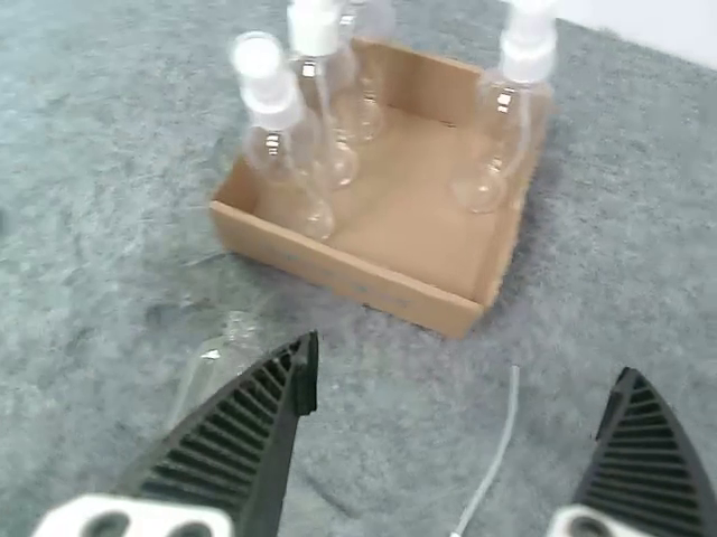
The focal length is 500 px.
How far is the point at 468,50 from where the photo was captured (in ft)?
1.324

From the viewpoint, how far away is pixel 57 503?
0.842ft

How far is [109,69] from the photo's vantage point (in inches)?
15.60

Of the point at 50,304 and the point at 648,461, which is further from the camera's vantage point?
the point at 50,304

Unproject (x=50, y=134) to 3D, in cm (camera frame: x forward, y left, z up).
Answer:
(36.5, 22.9, 9.8)

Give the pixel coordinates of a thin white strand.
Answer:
[499,457]

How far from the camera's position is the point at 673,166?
13.94 inches

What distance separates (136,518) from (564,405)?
256mm

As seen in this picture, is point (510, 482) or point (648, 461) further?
point (510, 482)

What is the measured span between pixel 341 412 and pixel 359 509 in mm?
49

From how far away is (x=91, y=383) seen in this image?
282 mm

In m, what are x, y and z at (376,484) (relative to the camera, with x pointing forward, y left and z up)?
(0.263, -0.004, -0.112)

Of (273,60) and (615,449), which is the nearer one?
(615,449)

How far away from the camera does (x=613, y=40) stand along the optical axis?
0.406 m

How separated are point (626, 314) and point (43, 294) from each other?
351 mm

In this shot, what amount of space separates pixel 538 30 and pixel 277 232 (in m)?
0.154

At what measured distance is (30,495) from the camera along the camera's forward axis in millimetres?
258

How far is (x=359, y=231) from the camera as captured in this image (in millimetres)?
324
